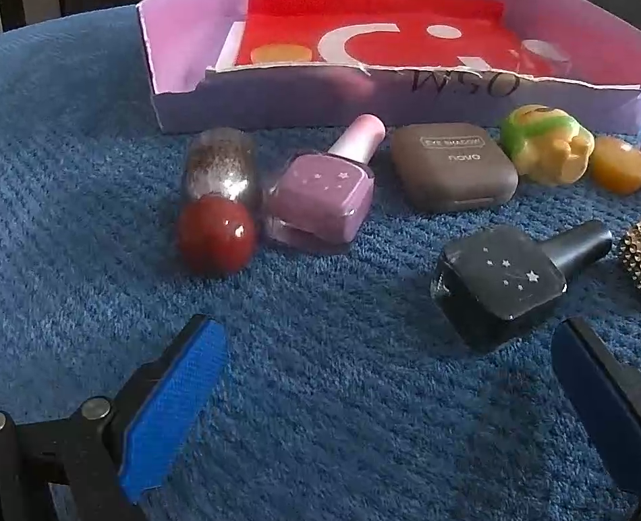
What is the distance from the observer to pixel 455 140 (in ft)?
0.557

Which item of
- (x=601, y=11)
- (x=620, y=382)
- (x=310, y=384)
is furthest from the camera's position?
(x=601, y=11)

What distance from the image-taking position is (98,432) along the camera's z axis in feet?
0.219

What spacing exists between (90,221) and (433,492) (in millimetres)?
160

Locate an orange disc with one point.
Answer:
[281,53]

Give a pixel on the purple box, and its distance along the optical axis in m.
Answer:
(173, 42), 0.204 m

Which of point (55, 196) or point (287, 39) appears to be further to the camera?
point (287, 39)

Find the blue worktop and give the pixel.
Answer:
[18,245]

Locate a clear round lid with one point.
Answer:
(544, 53)

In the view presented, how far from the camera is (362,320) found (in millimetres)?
132

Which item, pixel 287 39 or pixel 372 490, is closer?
pixel 372 490

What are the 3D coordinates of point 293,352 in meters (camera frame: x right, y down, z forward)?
(-0.009, 0.028, 0.125)

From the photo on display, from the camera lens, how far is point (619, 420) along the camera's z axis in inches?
2.53

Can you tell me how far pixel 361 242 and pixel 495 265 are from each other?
0.052 m

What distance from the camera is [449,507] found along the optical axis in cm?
9.3

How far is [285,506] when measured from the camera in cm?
9.5

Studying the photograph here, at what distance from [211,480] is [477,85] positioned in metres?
0.200

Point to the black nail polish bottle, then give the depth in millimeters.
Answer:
(507,285), 113 millimeters

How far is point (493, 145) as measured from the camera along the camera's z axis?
168 millimetres

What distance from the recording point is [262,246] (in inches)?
5.91

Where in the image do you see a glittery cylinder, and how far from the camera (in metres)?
[220,172], 0.146 metres

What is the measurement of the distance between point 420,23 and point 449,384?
336mm

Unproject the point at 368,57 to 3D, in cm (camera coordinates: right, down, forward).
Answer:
(3.2, -14.7, 27.4)
